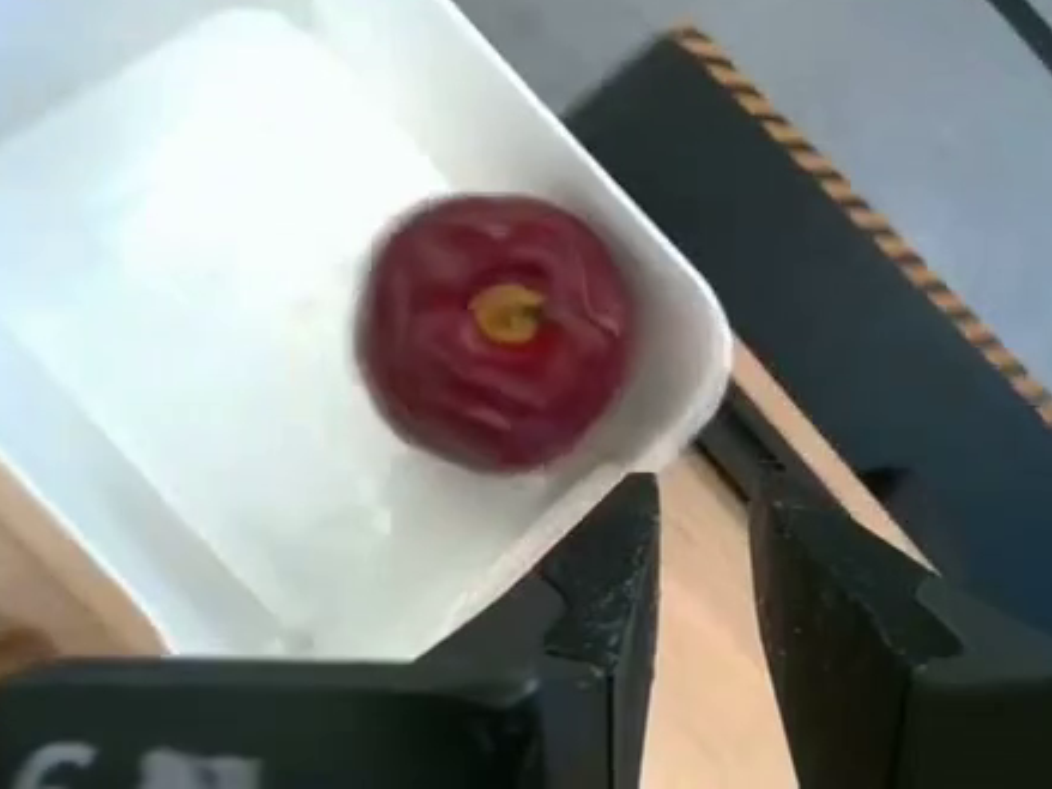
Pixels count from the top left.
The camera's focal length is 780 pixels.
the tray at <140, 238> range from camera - 0.229 m
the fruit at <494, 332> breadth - 0.061 m
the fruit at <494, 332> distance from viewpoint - 0.170 m
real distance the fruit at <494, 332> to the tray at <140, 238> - 0.134 m
